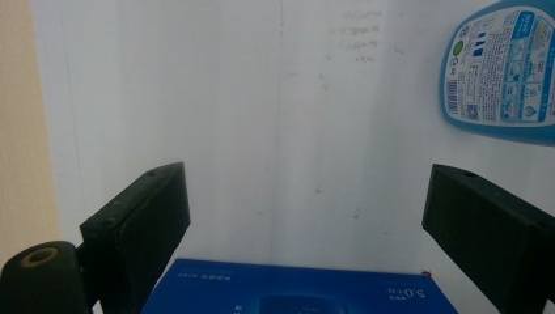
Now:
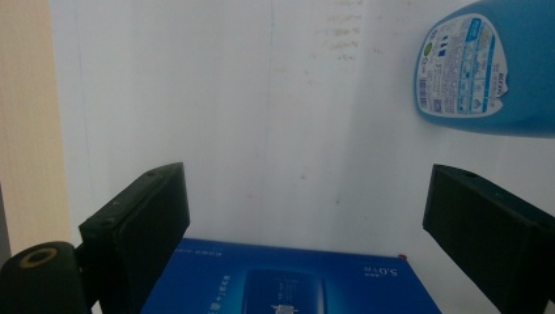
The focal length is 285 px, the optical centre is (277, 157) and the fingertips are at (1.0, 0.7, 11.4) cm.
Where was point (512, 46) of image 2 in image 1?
out of view
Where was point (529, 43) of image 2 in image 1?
out of view
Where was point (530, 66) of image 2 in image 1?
out of view
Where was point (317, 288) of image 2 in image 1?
out of view
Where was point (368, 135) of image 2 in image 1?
[389, 144]
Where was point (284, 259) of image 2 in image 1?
[300, 282]
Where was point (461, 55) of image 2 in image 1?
[506, 55]
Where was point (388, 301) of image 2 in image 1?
out of view
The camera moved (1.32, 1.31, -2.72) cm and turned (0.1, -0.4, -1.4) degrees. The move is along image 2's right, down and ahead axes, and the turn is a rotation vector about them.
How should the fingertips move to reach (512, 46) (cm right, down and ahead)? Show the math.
Match in image 1: out of view, so can't triangulate
Depth by eye ≈ 15.8 cm
Right of the camera ≈ 13.2 cm
Down from the camera ≈ -6.2 cm
Offset = (right, down, depth) - fingertips = (13.2, -6.2, 15.8) - (1.0, 0.7, 11.4) = (12.2, -6.9, 4.4) cm
Between the fingers? no
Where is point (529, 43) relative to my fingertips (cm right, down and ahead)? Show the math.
Match in image 1: out of view, so can't triangulate
Depth by eye ≈ 14.8 cm
Right of the camera = (x - centre x) · depth / focal length = (529 - 277) · 14.8 / 285 = 13.1 cm
Down from the camera = (y - centre y) · depth / focal length = (43 - 157) · 14.8 / 285 = -5.9 cm
Offset = (right, down, depth) - fingertips = (13.1, -5.9, 14.8) - (1.0, 0.7, 11.4) = (12.1, -6.6, 3.4) cm
Between the fingers? no
